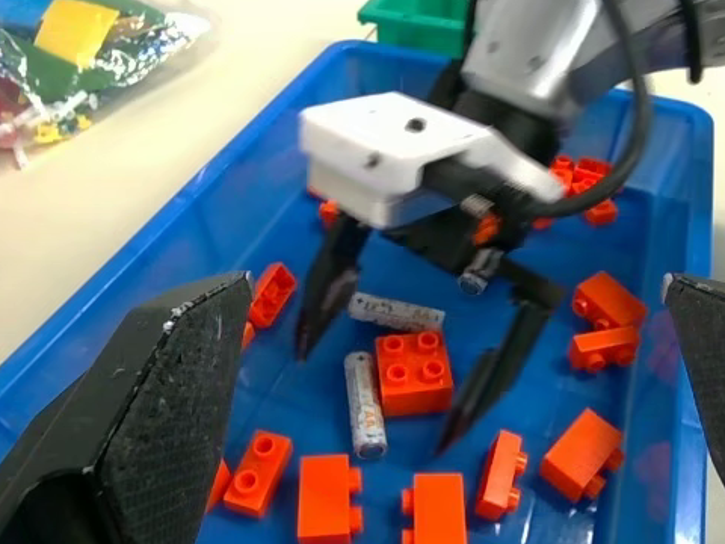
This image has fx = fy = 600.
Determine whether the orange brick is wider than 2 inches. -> no
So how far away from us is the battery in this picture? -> 10 inches
